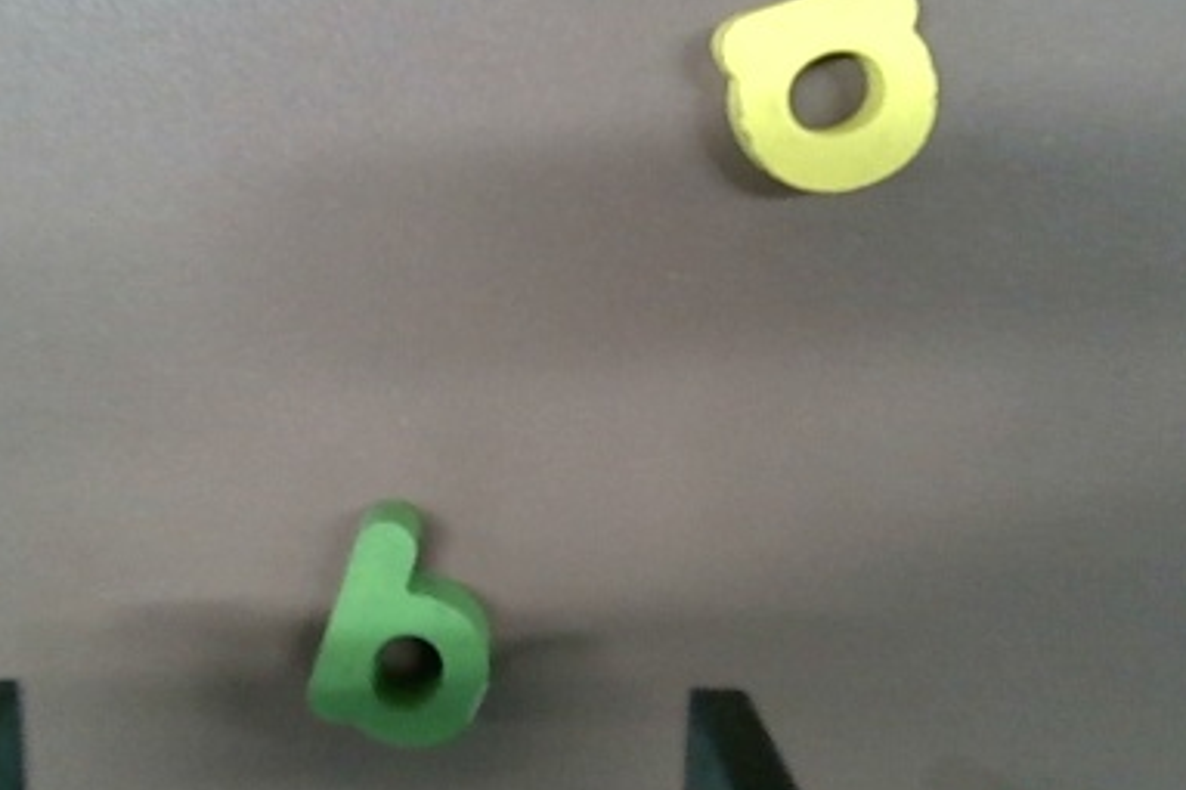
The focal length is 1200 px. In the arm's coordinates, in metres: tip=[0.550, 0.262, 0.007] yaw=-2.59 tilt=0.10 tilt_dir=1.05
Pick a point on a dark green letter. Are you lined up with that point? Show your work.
Dark green letter: pixel (401, 633)
Where the gripper would land: (372, 698)
Offset right in the picture ≈ 0.005 m
Offset up in the picture ≈ 0.010 m
Picture right, in the arm's axes = (cos(yaw), sin(yaw)) = (cos(-2.59), sin(-2.59)) = (-0.852, -0.524)
Picture up, in the arm's axes = (-sin(yaw), cos(yaw)) = (0.524, -0.852)
Move = offset right × picture right + offset up × picture up = 0.005 × (-0.852, -0.524) + 0.010 × (0.524, -0.852) = (0.001, -0.011) m
New position = tip + move = (0.550, 0.262) + (0.001, -0.011) = (0.551, 0.251) m
Distance to move = √(0.001² + (-0.011)²) = 0.011 m
Lined up (within 0.02 m)? 0.011 < 0.02, so yes
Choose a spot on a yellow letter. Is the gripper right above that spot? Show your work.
Yellow letter: pixel (831, 88)
Where the gripper would land: (372, 698)
Offset right in the picture ≈ 0.062 m
Offset up in the picture ≈ 0.085 m
Picture right, in the arm's axes = (cos(yaw), sin(yaw)) = (cos(-2.59), sin(-2.59)) = (-0.852, -0.524)
Picture up, in the arm's axes = (-sin(yaw), cos(yaw)) = (0.524, -0.852)
Move = offset right × picture right + offset up × picture up = 0.062 × (-0.852, -0.524) + 0.085 × (0.524, -0.852) = (-0.008, -0.105) m
New position = tip + move = (0.550, 0.262) + (-0.008, -0.105) = (0.542, 0.157) m
Distance to move = √((-0.008)² + (-0.105)²) = 0.105 m
Lined up (within 0.02 m)? 0.105 ≥ 0.02, so no
